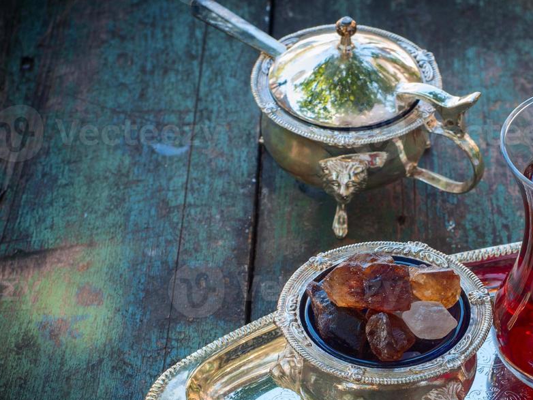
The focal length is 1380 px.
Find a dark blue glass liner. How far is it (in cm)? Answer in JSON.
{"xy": [426, 356], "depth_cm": 47.5}
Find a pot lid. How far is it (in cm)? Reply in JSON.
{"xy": [343, 78], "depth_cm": 56.0}
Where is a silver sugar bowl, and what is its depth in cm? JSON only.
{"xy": [351, 105], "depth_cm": 55.7}
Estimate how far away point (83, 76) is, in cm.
66.9
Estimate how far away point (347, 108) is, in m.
0.556
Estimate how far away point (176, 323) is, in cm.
56.8
